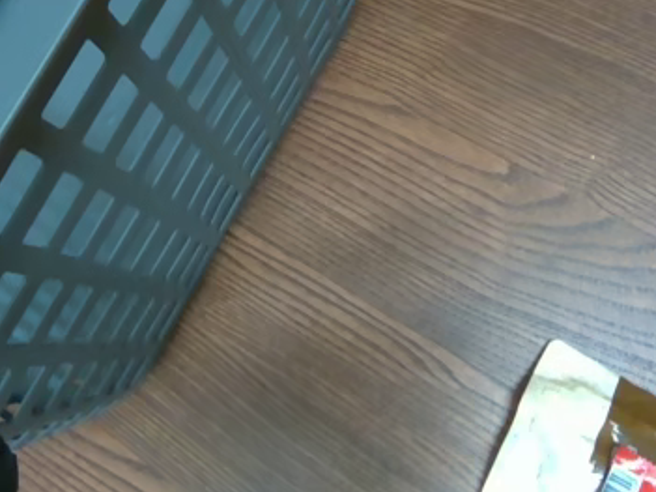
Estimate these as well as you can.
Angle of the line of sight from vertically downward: 14°
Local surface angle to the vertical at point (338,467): 90°
